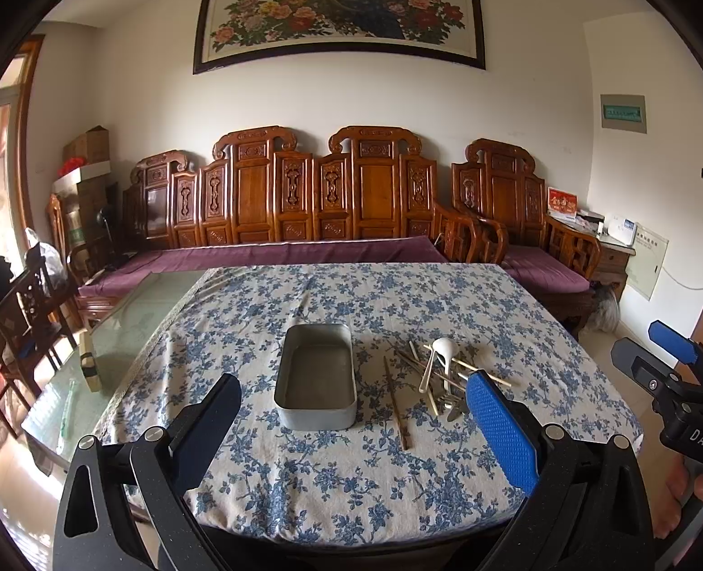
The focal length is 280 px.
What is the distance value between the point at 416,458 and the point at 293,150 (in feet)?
5.01

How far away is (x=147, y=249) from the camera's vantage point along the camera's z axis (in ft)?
4.91

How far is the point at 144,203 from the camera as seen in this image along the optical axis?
1.43m

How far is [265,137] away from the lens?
1367mm

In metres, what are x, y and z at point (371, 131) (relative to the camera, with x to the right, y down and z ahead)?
(0.108, -0.857, 1.376)

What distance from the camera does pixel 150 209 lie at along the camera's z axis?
1.46 metres

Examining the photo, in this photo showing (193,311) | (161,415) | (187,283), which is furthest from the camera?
(187,283)

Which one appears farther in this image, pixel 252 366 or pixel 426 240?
pixel 426 240

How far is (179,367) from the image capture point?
18.59 inches

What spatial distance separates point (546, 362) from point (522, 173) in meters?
1.46

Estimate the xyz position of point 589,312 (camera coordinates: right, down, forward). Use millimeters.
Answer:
(1296, 134, 1103)

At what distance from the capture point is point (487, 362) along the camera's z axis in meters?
0.50

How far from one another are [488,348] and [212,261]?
1.26m

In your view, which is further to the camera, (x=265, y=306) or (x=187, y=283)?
(x=187, y=283)

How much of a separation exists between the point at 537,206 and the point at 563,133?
0.67 metres

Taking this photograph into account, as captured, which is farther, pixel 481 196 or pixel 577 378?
pixel 481 196

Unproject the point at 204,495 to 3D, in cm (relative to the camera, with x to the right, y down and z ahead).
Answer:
(-19.9, 27.8, 25.4)

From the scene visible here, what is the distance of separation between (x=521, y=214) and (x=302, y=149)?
139.9 cm

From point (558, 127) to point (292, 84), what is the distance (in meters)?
1.79

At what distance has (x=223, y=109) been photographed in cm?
130.5

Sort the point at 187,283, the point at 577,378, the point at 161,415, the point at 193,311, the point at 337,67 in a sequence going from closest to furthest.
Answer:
the point at 161,415
the point at 577,378
the point at 193,311
the point at 187,283
the point at 337,67

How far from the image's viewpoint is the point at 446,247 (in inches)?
52.18

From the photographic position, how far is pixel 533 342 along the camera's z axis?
54.3 cm
